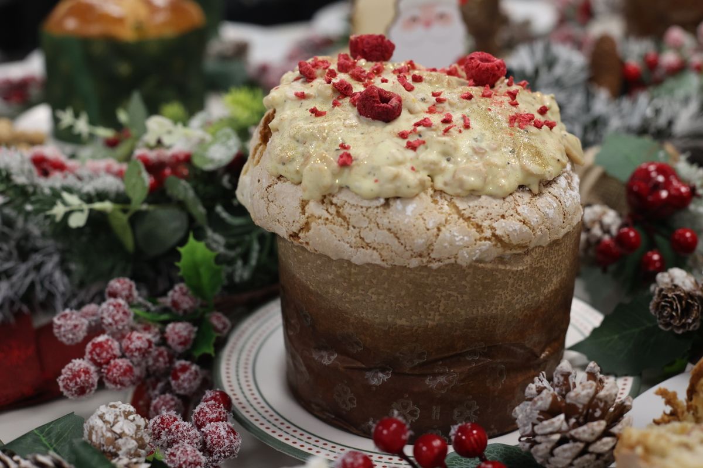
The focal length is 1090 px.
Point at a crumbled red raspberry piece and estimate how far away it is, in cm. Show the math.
Position in the image: (371, 47)
Endpoints: (349, 44), (393, 50)
Span in the image = √((393 - 349)² + (50 - 44)²) = 44 px
Physical span ≈ 2.7 cm
Depth = focal length × physical span / span in the image = 1090 × 2.7 / 44 = 66.9 cm
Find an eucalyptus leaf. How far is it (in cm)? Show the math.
Position in the image: (159, 230)
Endpoints: (136, 241), (187, 216)
Span in the image = √((187 - 136)² + (241 - 216)²) = 57 px
Physical span ≈ 3.8 cm
Depth = focal length × physical span / span in the image = 1090 × 3.8 / 57 = 72.7 cm
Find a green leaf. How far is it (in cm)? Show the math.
Position in the image: (633, 341)
Endpoints: (570, 348), (692, 338)
Span in the image = √((692 - 570)² + (348 - 338)²) = 122 px
Physical span ≈ 7.4 cm
Depth = focal length × physical span / span in the image = 1090 × 7.4 / 122 = 66.1 cm
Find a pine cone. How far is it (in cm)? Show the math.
Position in the image: (597, 227)
Endpoints: (581, 255), (608, 207)
Span in the image = √((608 - 581)² + (255 - 207)²) = 55 px
Physical span ≈ 3.8 cm
Depth = focal length × physical span / span in the image = 1090 × 3.8 / 55 = 75.3 cm
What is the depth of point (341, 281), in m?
0.593
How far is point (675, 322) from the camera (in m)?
0.635
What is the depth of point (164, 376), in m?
0.666
